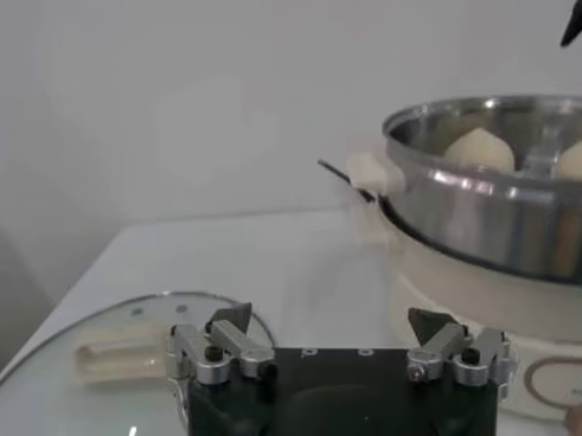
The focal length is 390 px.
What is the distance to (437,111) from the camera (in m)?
0.42

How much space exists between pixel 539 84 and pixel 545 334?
49.8 centimetres

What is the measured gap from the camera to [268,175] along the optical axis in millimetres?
671

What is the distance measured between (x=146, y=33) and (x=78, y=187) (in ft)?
0.93

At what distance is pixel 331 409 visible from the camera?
129 mm

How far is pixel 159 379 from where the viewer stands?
371mm

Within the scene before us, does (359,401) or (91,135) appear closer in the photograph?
(359,401)

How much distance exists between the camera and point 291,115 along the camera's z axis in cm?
62.7

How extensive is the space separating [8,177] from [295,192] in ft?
1.57

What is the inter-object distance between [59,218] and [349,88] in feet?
1.79

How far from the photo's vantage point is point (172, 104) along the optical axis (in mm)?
621

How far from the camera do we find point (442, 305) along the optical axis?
0.996 ft

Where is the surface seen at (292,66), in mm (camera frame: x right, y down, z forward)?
(2, -230, 595)

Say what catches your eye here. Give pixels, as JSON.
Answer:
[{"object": "lid", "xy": [71, 369]}]

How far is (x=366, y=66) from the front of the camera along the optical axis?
1.944 ft

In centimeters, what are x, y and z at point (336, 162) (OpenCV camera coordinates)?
(7.7, -9.3, 66.1)

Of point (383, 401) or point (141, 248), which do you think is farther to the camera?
point (141, 248)

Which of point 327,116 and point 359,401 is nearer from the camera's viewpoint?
point 359,401
